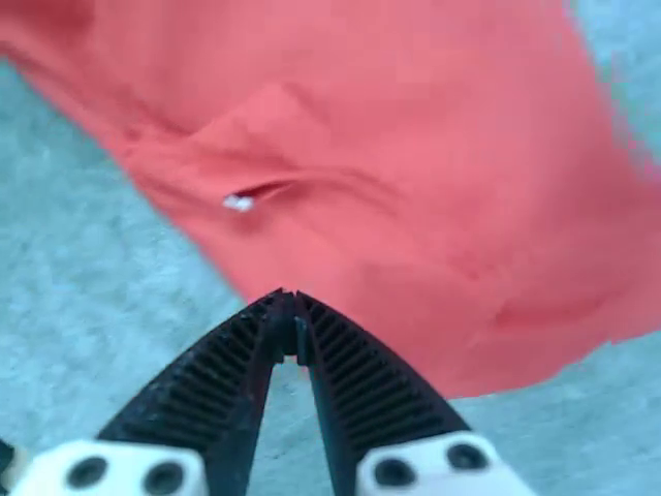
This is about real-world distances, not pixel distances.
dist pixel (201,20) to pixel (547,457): 22.8 centimeters
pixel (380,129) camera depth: 15.4 centimeters
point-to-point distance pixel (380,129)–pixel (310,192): 3.2 centimeters
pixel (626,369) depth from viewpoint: 19.8 centimeters
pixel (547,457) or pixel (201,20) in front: pixel (201,20)
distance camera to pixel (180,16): 13.8 centimeters
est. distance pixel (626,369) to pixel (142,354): 19.9 centimeters
